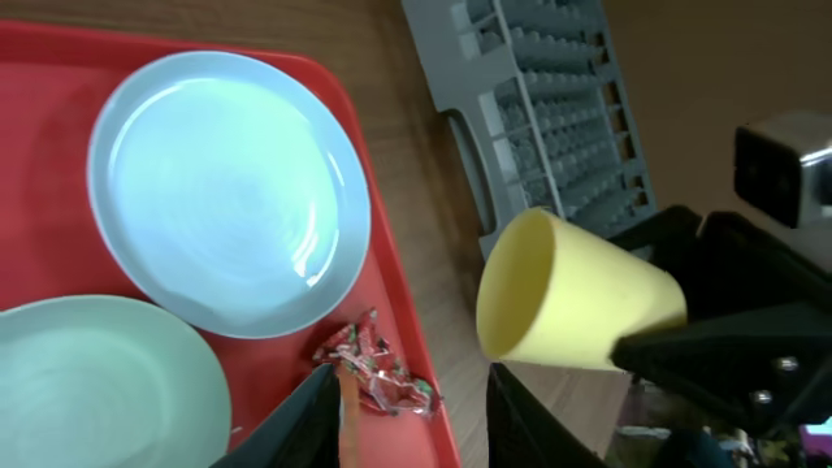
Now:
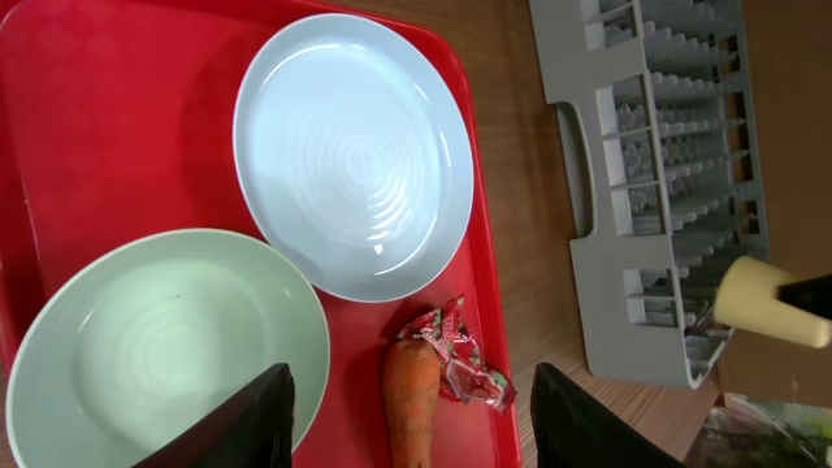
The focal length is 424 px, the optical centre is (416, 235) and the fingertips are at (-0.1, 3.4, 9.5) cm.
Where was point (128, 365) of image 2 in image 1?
out of view
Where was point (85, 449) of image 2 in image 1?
out of view
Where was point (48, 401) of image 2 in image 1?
out of view
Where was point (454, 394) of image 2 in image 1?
[380, 408]
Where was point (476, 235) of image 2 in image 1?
[380, 249]
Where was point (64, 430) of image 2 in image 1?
out of view
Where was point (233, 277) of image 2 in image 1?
[116, 341]
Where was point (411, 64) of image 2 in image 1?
[288, 92]
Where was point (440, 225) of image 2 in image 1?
[341, 246]
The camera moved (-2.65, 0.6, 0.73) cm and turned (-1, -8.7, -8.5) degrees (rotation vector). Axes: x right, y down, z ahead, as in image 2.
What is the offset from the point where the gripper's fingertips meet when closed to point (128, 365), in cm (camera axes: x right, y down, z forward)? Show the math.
In image 1: out of view, so can't triangulate
Depth ~ 19.4 cm
Right of the camera ~ -13.4 cm
Down from the camera ~ 6.1 cm
From the fingertips = (right, down, depth) - fingertips = (-13.4, 6.1, 19.4) - (-0.1, 3.4, 9.5) = (-13.3, 2.7, 9.9) cm
Between the fingers? no
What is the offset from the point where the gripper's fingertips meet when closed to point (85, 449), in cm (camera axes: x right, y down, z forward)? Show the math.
In image 1: out of view, so can't triangulate
Depth ~ 16.4 cm
Right of the camera ~ -13.0 cm
Down from the camera ~ 8.4 cm
From the fingertips = (right, down, depth) - fingertips = (-13.0, 8.4, 16.4) - (-0.1, 3.4, 9.5) = (-12.9, 5.0, 6.9) cm
Between the fingers? no
